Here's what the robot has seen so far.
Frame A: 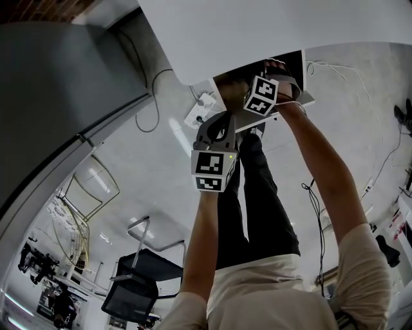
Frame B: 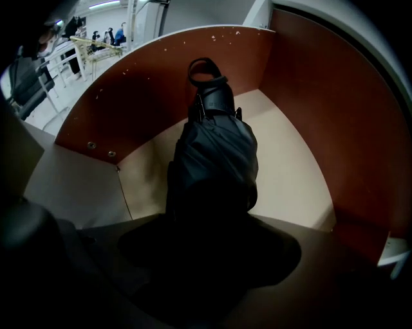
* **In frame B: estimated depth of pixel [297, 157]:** 170 mm
